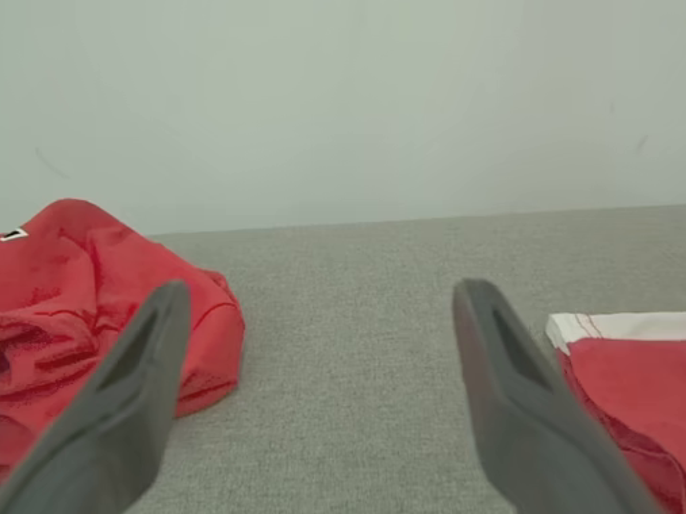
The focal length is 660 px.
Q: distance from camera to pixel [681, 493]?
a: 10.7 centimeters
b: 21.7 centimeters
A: b
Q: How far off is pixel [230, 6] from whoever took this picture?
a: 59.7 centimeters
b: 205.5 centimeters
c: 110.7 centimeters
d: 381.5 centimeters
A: a
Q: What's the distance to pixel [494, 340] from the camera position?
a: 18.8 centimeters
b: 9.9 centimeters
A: b
